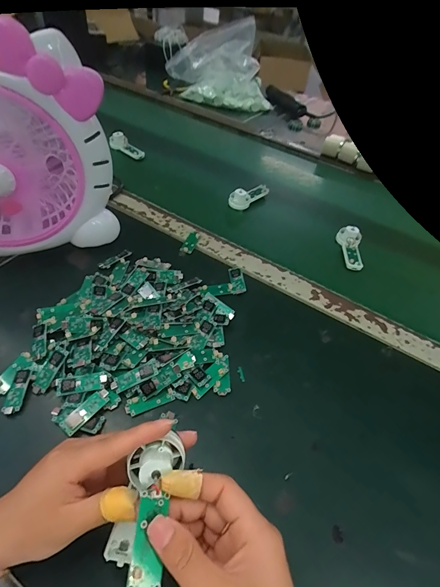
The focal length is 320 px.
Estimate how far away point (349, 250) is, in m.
0.520
